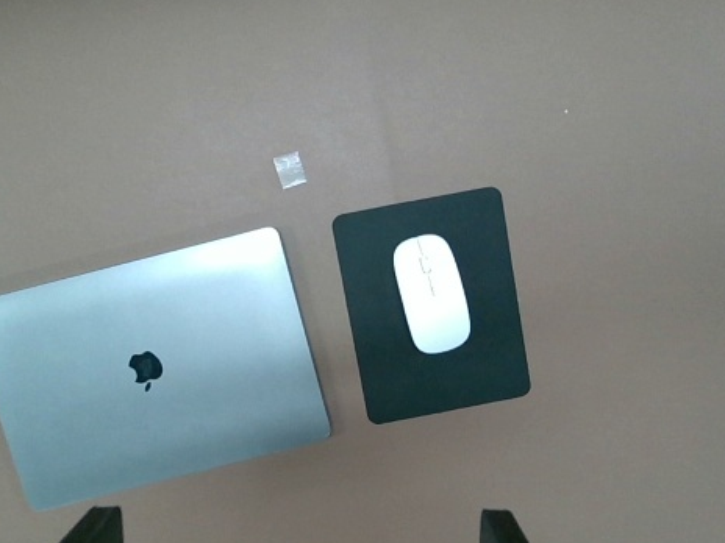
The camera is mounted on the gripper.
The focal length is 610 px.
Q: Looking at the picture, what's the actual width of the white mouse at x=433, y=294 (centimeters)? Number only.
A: 5.9
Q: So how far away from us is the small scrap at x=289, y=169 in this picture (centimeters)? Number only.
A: 56.3
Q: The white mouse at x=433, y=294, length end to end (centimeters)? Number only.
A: 11.5
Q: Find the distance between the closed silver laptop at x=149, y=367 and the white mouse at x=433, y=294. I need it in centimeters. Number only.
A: 27.7
